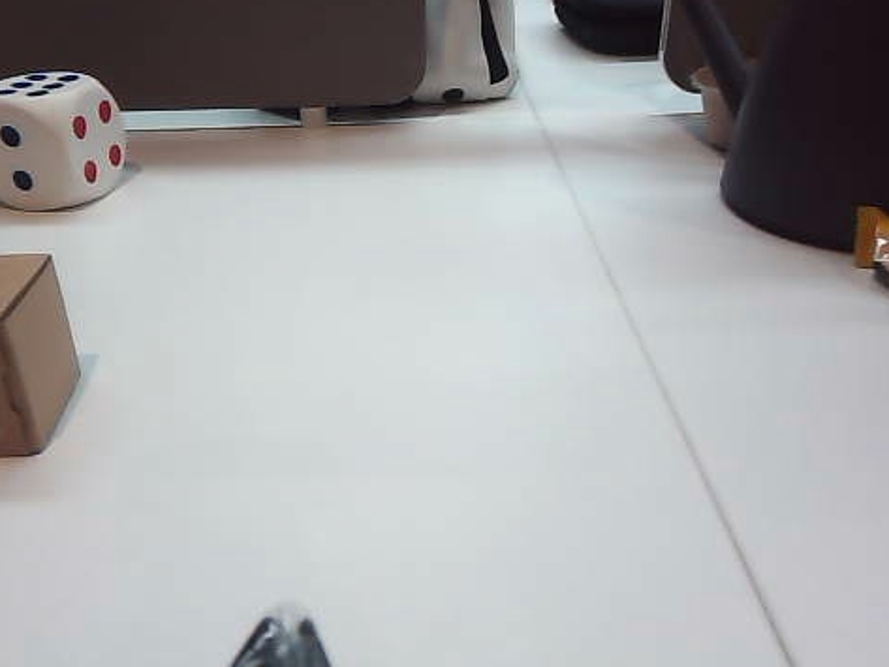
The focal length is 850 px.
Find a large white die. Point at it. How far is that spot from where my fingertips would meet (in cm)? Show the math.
Where the fingertips would meet: at (286, 621), depth: about 9.6 cm
Large white die: at (44, 130), depth: about 58.8 cm
Forward = object depth - fingertip depth = 58.8 - 9.6 = 49.2 cm
Right of the fingertips: about -21.2 cm
Down from the fingertips: about -14.6 cm
Distance = sqrt(forward^2 + right^2 + down^2) = sqrt(49.2^2 + (-21.2)^2 + (-14.6)^2) = 55.5 cm
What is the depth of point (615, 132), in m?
0.72
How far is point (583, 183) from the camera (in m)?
0.63
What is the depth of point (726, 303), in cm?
46.6
